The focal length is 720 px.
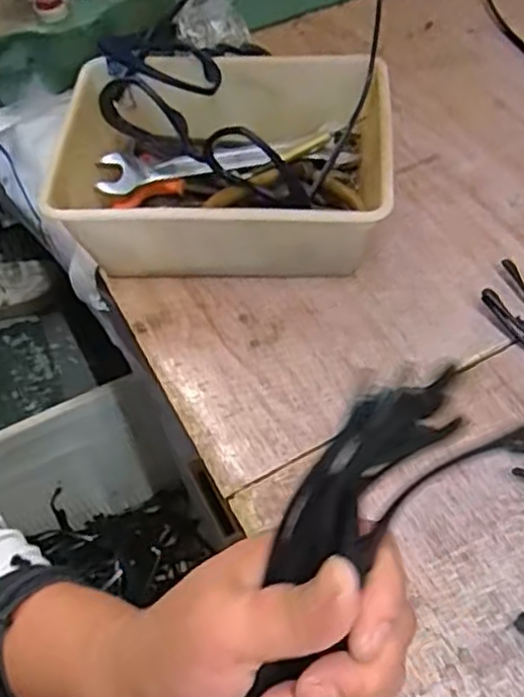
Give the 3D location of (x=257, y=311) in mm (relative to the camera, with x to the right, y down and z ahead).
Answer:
(-2, -23, 456)

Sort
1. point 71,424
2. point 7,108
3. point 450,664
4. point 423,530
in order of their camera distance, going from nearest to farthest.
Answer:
point 450,664
point 423,530
point 7,108
point 71,424

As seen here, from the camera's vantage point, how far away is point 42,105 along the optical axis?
0.58m

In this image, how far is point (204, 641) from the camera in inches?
8.46

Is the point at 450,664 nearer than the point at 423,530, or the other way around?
the point at 450,664

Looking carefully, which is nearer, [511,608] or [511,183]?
[511,608]

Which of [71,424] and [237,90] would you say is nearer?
[237,90]

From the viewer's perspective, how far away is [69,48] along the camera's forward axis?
0.54 meters

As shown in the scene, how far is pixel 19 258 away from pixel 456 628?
4.166 feet

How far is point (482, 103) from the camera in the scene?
560 mm

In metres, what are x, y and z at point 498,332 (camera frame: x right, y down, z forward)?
(0.143, -0.009, 0.427)

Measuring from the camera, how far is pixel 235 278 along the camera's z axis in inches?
18.60

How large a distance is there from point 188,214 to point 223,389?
0.335 ft

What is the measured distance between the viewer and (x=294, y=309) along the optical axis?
45.5cm

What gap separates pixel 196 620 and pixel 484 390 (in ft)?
0.80

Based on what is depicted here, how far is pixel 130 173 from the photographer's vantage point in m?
0.49

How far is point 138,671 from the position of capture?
9.22 inches

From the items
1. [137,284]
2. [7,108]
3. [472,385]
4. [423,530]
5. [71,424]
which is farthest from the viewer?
[71,424]

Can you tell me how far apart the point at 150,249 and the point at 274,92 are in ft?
0.48

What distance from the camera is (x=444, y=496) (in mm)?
366

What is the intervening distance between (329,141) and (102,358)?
107.8 centimetres

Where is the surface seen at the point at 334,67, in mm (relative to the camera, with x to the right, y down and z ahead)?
(50, -190, 498)

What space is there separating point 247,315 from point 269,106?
0.15 metres
